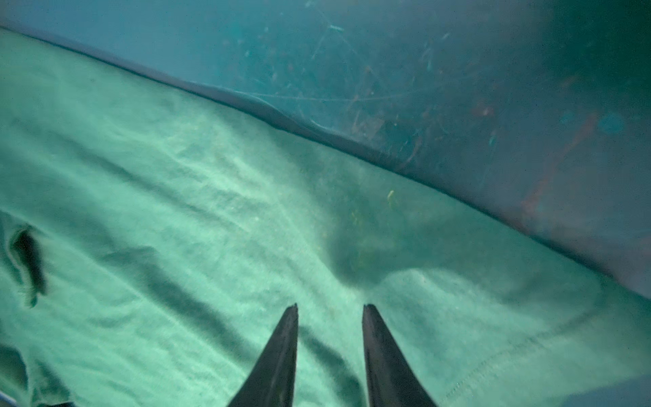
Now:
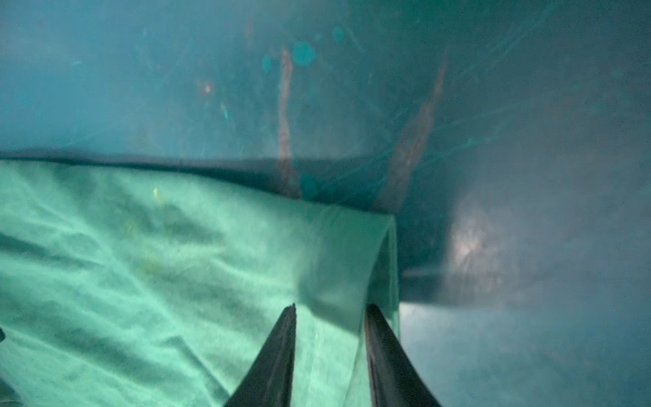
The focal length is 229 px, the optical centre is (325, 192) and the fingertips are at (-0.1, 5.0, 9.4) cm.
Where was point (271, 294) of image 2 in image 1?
[456, 321]
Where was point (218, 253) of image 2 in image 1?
[427, 269]
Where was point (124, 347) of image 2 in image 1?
[225, 318]
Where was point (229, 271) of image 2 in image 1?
[425, 287]
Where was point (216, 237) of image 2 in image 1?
[435, 254]
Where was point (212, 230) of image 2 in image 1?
[434, 247]
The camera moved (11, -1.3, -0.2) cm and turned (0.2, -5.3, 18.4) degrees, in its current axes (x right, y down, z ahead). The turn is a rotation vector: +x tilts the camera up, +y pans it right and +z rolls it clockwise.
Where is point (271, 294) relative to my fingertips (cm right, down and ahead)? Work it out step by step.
Match in image 1: (456, 321)
Lens distortion: small
Without the rotation = (456, 321) rotated by (-0.2, 5.3, -18.4) degrees = (523, 276)
Parallax in x = 523 - 271 = 252 px
Pixels from centre = 523 - 325 = 198 px
Depth = (focal length × move right - pixels from centre × move ahead) / parallax = (229 × 11 - 198 × (-0.2)) / 252 = (2519 - (-39.6)) / 252 = 2558.6 / 252 = 10.2 cm
Right of the camera ≈ -2.4 cm
Down from the camera ≈ 4.2 cm
Offset = (right, down, depth) - fingertips = (-2.4, 4.2, 10.2) - (-0.1, 5.0, 9.4) = (-2.3, -0.8, 0.8) cm
Is that point where the fingertips would close? maybe
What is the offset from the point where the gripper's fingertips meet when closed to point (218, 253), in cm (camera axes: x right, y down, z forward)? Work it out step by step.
Match in image 1: (427, 269)
Lens distortion: small
Without the rotation = (427, 269) rotated by (-0.2, 5.3, -18.4) degrees = (474, 232)
Parallax in x = 474 - 218 = 256 px
Pixels from centre = 474 - 325 = 149 px
Depth = (focal length × move right - pixels from centre × move ahead) / parallax = (229 × 11 - 149 × (-0.2)) / 256 = (2519 - (-29.8)) / 256 = 2548.8 / 256 = 10.0 cm
Right of the camera ≈ -4.7 cm
Down from the camera ≈ 2.5 cm
Offset = (right, down, depth) - fingertips = (-4.7, 2.5, 10.0) - (-0.1, 5.0, 9.4) = (-4.6, -2.5, 0.6) cm
Is that point where the fingertips would close? no
